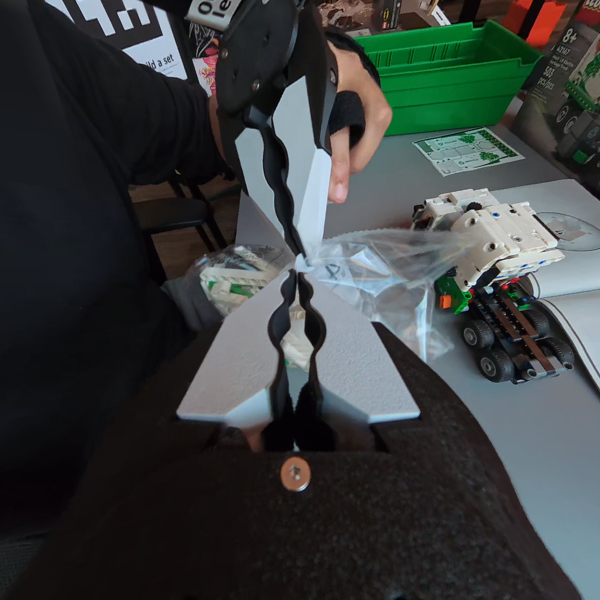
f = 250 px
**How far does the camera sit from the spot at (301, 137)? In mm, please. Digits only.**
143

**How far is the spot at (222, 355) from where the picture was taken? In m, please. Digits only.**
0.08

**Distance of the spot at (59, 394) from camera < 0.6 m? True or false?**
True.

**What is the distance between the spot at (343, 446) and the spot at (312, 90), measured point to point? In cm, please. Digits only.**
17

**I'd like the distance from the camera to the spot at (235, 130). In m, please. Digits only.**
0.17

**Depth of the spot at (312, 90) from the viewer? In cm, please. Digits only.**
14

